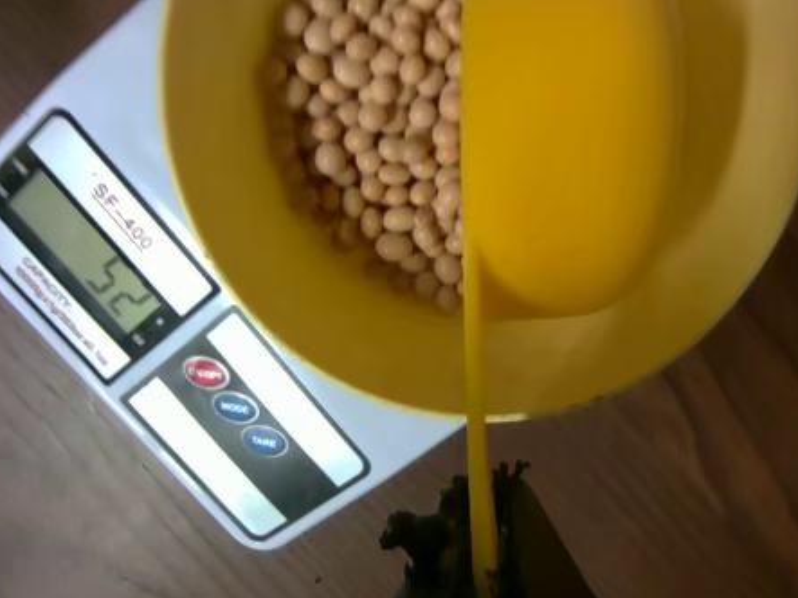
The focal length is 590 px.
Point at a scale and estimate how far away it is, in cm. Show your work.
Position in the image: (276, 442)
Opposite edges: (40, 96), (332, 512)
Apparent size = sqrt((332 - 40)**2 + (512 - 96)**2) = 508 px
Actual size ~ 15.2 cm
Depth = focal length * actual size / apparent size = 590 * 15.2 / 508 = 17.7 cm
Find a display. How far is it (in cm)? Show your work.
Position in the image: (44, 206)
Opposite edges: (24, 185), (144, 320)
Apparent size = sqrt((144 - 24)**2 + (320 - 185)**2) = 181 px
Actual size ~ 5.1 cm
Depth = focal length * actual size / apparent size = 590 * 5.1 / 181 = 16.6 cm
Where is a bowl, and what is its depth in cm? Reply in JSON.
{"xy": [371, 339], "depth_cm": 13.1}
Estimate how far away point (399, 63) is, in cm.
13.1
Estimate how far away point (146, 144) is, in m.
0.165
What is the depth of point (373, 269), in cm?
14.7
